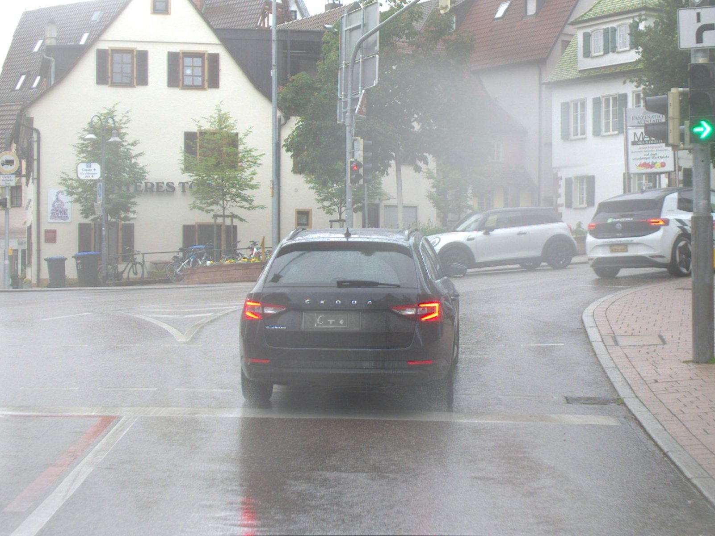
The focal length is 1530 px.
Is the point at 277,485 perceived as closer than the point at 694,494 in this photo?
No

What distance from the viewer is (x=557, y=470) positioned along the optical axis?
33.5ft

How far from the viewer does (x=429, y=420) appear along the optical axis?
12.2 metres

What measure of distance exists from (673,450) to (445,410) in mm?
1975

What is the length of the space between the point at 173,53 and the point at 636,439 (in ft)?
146

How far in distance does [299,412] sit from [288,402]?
255 mm

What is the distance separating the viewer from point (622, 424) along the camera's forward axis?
41.1ft

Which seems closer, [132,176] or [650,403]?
[650,403]

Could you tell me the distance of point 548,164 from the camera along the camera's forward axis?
76.2 m

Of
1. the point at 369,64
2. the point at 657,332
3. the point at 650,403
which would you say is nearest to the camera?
the point at 650,403

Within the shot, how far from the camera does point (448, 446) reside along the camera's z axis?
437 inches

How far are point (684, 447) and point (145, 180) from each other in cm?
4138

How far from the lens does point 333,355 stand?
1173 centimetres

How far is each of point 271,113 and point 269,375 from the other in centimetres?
4401

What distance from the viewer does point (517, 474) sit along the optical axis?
993cm

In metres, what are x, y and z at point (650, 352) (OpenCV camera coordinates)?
(3.25, 0.93, 16.99)

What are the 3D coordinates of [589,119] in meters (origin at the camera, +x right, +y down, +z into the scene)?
(10.17, -6.47, 67.17)

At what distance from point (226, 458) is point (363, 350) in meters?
1.81

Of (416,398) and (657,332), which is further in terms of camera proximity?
(657,332)

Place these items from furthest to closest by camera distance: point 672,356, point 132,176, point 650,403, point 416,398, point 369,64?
1. point 132,176
2. point 369,64
3. point 672,356
4. point 650,403
5. point 416,398

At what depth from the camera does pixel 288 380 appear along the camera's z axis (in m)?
11.7

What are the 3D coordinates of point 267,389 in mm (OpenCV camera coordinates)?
(-692, 930, 11759)

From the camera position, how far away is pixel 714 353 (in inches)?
605
